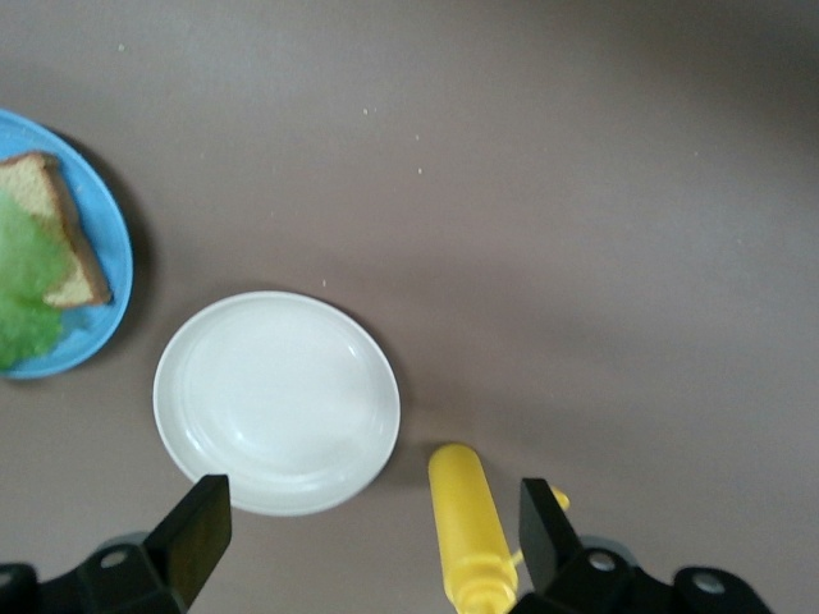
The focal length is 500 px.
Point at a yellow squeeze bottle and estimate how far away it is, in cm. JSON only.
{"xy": [476, 559], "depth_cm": 31.6}
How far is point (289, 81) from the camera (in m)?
0.355
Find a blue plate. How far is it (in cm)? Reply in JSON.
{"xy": [90, 326], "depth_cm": 38.7}
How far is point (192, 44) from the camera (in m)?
0.347
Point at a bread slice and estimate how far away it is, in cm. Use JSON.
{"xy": [32, 182], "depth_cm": 34.9}
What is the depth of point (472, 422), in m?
0.436
